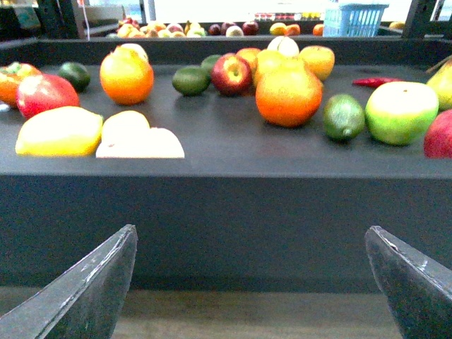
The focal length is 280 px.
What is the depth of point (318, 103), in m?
0.41
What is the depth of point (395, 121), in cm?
33.6
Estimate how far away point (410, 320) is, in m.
0.08
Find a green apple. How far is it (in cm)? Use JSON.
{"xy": [402, 112], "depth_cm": 33.1}
